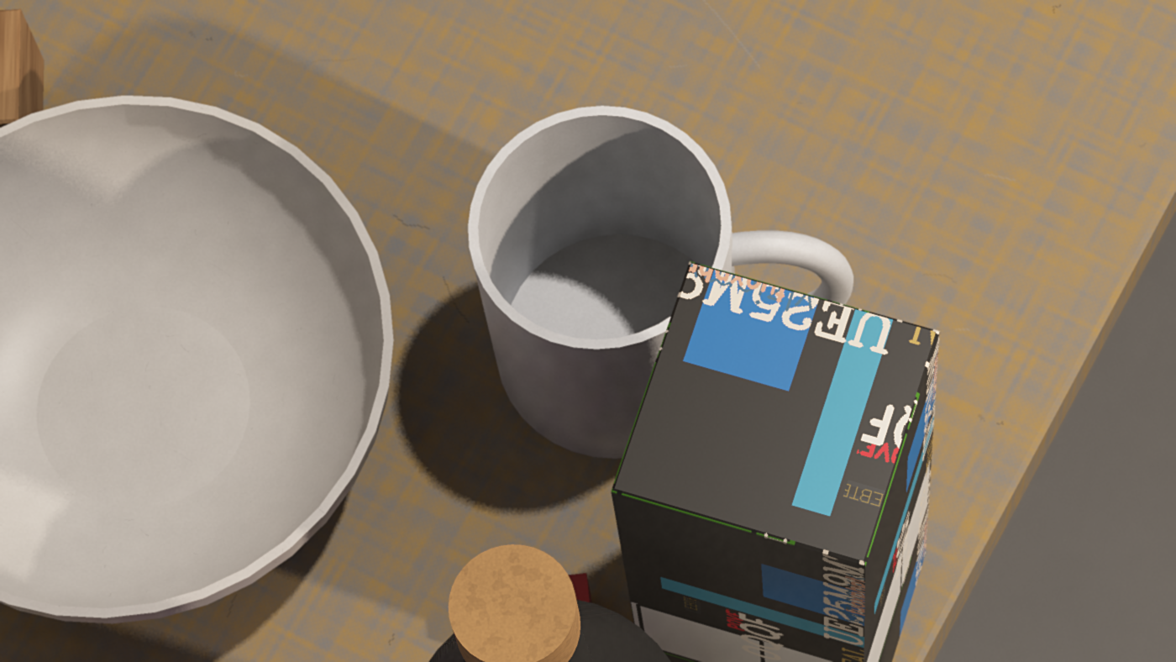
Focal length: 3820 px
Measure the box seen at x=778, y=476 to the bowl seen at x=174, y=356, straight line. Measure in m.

Around 0.30 m.

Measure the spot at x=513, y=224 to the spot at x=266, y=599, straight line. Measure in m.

Around 0.14 m.

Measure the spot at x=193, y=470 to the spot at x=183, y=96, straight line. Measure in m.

Around 0.14 m.

